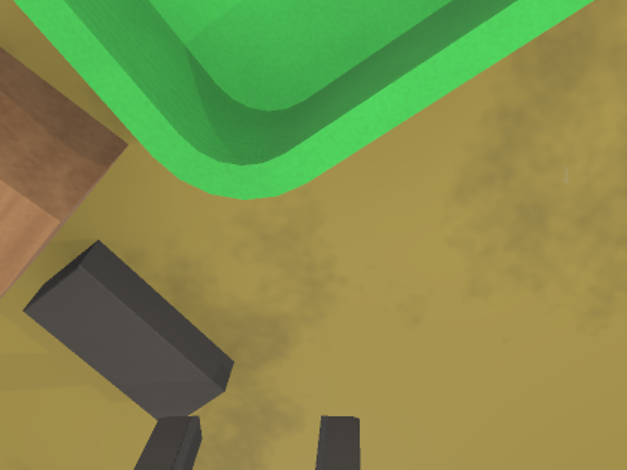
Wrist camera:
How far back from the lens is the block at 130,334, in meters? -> About 0.169 m from the camera.
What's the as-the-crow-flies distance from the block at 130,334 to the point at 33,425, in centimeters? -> Just about 5.6 cm.
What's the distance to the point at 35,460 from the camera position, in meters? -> About 0.210 m.
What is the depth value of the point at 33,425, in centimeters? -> Looks like 20.3 cm.
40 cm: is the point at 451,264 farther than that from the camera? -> Nope
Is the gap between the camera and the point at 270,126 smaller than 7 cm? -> Nope
